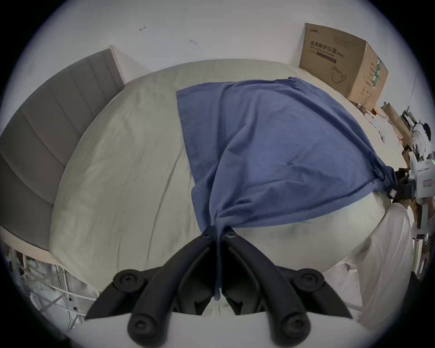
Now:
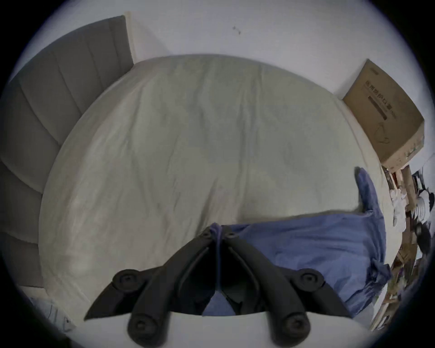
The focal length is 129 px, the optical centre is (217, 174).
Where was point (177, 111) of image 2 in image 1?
[163, 91]
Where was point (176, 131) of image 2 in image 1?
[163, 96]
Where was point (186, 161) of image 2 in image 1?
[170, 102]
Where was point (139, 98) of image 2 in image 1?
[138, 94]
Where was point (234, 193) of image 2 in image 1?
[194, 104]
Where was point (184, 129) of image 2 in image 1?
[167, 95]
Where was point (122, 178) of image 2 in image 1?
[135, 118]
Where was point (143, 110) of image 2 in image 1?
[143, 96]
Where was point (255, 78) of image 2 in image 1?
[211, 67]
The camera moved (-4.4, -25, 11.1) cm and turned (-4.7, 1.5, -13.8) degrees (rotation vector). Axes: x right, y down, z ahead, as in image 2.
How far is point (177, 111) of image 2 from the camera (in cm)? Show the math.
Same point in image 1: (163, 91)
Lens distortion: too large to triangulate
Depth ~ 24.7 cm
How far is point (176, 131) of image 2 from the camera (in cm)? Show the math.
Same point in image 1: (163, 96)
Lens distortion: too large to triangulate
Depth ~ 22.3 cm
